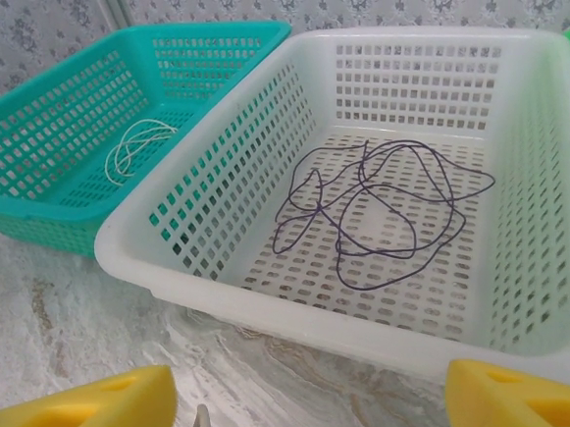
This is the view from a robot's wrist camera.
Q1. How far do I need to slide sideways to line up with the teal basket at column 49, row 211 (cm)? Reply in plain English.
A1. Laterally, the teal basket at column 49, row 211 lies away from the gripper tips by 17 cm left.

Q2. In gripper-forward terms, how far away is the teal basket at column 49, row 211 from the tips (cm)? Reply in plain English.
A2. The remaining forward travel before the fingers are even with the teal basket at column 49, row 211 is 16 cm.

